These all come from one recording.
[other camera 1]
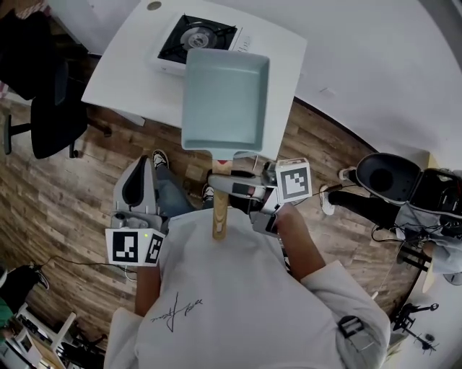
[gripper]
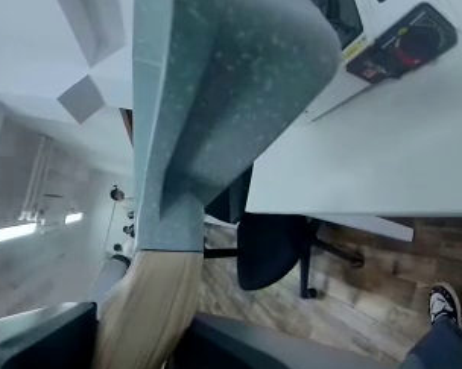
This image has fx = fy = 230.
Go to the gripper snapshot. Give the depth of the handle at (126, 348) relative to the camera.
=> about 6.8 cm
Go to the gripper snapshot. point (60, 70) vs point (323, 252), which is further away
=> point (323, 252)
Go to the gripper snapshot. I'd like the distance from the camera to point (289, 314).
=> about 139.7 cm
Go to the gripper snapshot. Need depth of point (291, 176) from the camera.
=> about 51.3 cm
